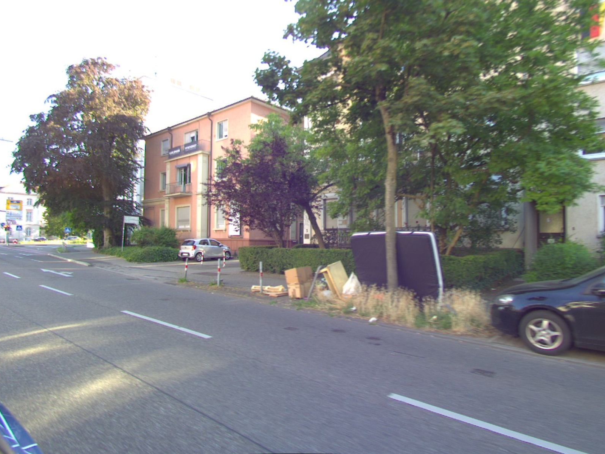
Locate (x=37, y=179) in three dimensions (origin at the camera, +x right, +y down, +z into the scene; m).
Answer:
(-20.36, -3.56, 28.74)

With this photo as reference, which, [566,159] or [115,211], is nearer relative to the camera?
[566,159]

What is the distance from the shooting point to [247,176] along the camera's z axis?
49.3 ft

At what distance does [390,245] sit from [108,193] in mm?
33622

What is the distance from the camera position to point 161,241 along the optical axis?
91.9ft

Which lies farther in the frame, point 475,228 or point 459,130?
point 475,228

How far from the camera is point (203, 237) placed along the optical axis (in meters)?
30.1

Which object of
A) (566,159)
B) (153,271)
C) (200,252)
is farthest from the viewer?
(200,252)

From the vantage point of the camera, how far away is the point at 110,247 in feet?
115

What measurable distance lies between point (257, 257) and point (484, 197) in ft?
29.0

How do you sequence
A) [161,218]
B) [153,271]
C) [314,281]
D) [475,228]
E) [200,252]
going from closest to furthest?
[314,281]
[475,228]
[153,271]
[200,252]
[161,218]

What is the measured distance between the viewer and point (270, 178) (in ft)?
49.6

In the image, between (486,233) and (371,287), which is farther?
(486,233)

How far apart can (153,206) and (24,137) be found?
485 inches

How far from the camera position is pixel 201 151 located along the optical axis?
31.5 m

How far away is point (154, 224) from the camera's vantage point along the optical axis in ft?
119

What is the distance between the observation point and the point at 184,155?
31681mm

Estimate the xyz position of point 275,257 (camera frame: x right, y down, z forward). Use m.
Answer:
(-1.02, 1.16, 14.52)

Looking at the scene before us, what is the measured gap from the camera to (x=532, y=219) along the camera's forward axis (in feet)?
49.9

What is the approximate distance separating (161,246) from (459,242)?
890 inches

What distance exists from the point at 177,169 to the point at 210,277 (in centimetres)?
1923

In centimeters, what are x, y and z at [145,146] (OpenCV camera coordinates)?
(-1583, -793, 3794)

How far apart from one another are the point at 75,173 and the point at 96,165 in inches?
93.4
